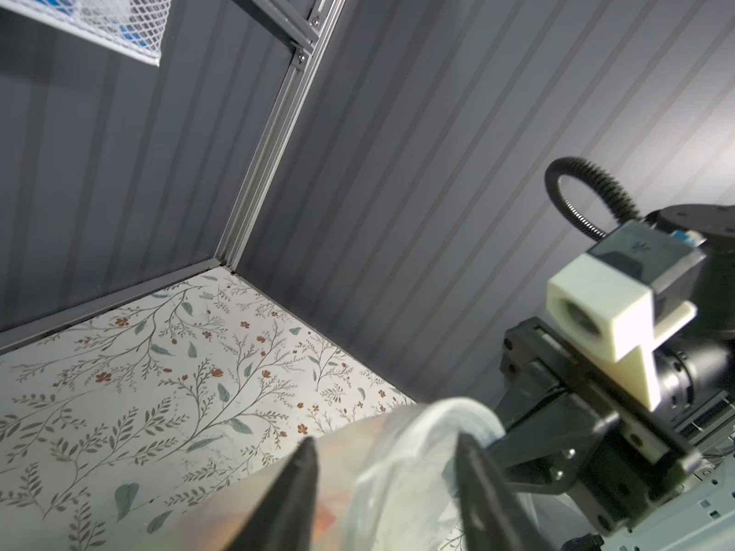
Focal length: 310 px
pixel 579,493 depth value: 16.9 centimetres.
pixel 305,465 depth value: 8.1 centimetres.
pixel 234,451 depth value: 40.4 centimetres.
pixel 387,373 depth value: 73.6 centimetres.
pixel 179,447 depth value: 37.6 centimetres.
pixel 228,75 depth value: 47.3 centimetres.
